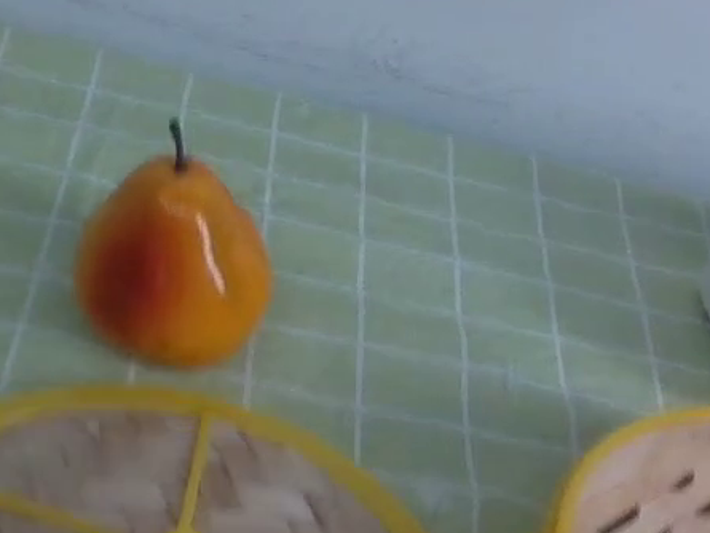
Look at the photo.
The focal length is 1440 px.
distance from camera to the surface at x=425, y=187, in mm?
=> About 741 millimeters.
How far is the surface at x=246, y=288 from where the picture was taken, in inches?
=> About 21.9 inches.
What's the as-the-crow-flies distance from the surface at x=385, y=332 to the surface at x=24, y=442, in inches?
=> About 7.7 inches.
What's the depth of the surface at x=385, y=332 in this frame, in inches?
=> About 25.0 inches.
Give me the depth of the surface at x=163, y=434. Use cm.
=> About 51.0 centimeters.
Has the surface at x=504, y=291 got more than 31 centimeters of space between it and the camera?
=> Yes.
